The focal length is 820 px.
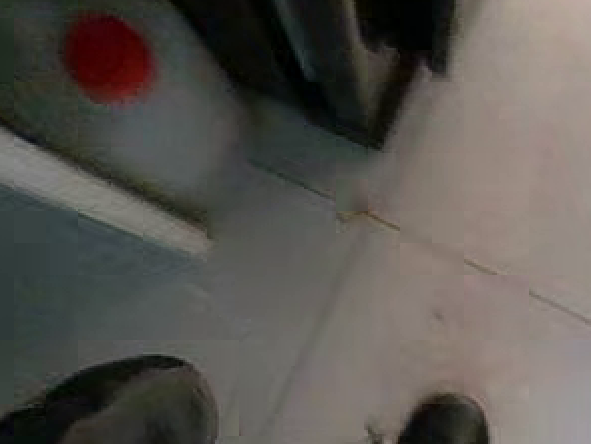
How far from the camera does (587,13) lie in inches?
24.90

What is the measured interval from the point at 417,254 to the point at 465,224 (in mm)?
44

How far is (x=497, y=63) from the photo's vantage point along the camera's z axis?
639 mm

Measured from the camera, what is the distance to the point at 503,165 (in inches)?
24.73

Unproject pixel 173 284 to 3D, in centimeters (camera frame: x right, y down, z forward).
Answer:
(-9.5, 5.1, 66.4)

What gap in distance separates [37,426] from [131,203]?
44.4 cm

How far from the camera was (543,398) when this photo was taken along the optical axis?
600mm

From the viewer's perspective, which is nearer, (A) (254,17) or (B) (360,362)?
(A) (254,17)

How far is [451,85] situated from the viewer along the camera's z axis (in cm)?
64.3

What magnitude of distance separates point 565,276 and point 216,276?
0.275 meters

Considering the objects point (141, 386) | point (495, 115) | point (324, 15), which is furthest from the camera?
point (495, 115)

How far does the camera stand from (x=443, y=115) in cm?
64.1

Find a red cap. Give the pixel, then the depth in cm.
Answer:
(111, 55), 46.0 cm

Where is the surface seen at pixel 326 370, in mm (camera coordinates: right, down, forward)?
(25, 117, 634)

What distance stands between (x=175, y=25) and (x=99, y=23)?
0.045 m

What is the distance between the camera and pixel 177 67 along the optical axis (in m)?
0.489

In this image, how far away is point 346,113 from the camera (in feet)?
1.915

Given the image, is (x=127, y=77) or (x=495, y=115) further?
(x=495, y=115)
